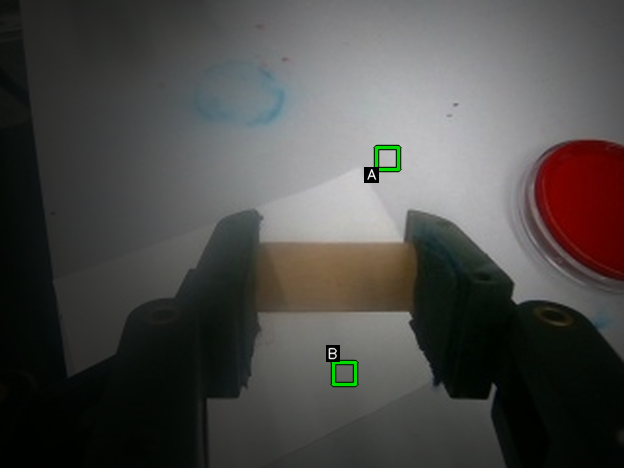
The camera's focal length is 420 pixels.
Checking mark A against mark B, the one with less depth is mark B.
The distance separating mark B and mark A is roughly 11.0 cm.
